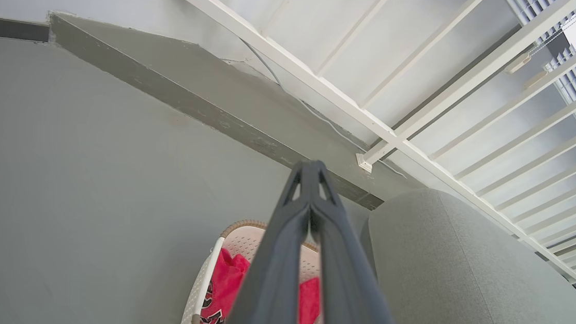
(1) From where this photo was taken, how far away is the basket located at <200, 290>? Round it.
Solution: 0.33 meters
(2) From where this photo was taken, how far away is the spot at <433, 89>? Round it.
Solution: 0.98 meters
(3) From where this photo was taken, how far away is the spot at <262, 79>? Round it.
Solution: 0.91 meters
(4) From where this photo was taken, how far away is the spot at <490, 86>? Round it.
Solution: 0.87 meters
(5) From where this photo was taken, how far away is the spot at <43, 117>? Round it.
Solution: 0.47 meters
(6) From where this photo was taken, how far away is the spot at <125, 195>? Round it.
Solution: 0.48 meters
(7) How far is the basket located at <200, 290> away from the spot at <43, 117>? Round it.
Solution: 0.45 meters
